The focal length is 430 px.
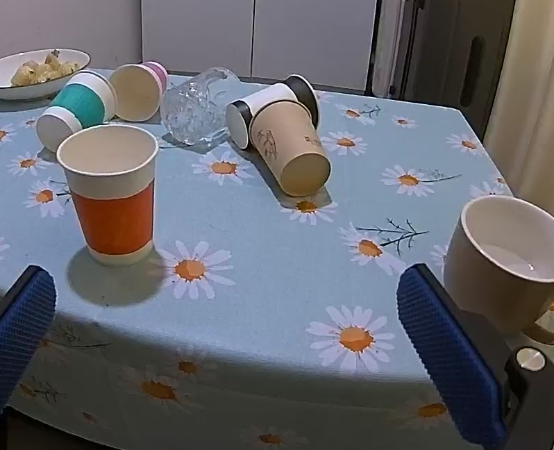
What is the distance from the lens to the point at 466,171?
484 millimetres

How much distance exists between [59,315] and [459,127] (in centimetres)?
57.4

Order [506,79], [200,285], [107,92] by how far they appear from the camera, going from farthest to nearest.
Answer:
[506,79] > [107,92] > [200,285]

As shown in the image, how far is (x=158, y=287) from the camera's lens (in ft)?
0.992

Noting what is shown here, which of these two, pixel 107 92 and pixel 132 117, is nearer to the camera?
pixel 107 92

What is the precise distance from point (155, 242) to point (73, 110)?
0.197 meters

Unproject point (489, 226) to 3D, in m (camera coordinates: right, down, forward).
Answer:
(0.170, 0.007, 0.312)

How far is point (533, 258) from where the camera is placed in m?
0.295

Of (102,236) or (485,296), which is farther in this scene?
(102,236)

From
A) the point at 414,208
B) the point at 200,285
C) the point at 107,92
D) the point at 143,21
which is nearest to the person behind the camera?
the point at 200,285

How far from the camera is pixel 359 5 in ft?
5.011

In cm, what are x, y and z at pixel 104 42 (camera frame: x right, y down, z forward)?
(-66.0, -69.2, 143.4)

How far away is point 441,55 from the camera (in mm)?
1148

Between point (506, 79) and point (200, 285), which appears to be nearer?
point (200, 285)

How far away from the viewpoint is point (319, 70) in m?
1.713

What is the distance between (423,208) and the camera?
41.3 cm

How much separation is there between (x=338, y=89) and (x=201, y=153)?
1418 mm

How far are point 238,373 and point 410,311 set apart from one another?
0.598 ft

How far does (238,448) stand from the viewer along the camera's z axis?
34.7 centimetres

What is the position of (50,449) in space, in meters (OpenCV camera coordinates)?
(-0.333, 0.372, 0.535)

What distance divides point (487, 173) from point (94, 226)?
44.2cm

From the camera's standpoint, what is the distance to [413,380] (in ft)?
0.845

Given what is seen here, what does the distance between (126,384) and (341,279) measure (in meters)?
0.185
